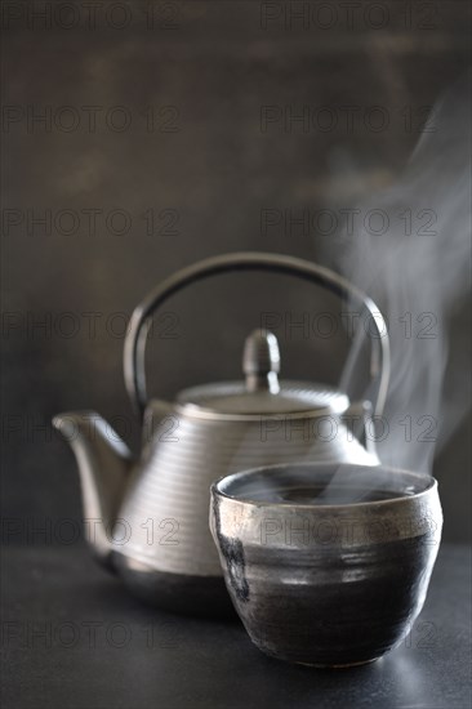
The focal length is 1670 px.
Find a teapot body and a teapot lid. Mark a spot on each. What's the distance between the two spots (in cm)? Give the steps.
Teapot body: at (183, 493), depth ≈ 79.8 cm
Teapot lid: at (263, 387), depth ≈ 83.0 cm
Difference in the image plane ≈ 6.3 cm
Depth difference = 83.0 - 79.8 = 3.2 cm
Distance = √(difference in the image plane² + depth difference²) = √(6.3² + 3.2²) = 7.1 cm
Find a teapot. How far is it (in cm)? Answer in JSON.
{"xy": [208, 445], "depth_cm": 80.3}
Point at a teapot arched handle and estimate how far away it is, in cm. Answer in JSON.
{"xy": [248, 264], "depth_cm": 84.2}
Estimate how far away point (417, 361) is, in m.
1.00
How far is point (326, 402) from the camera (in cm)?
81.8
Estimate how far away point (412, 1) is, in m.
0.95
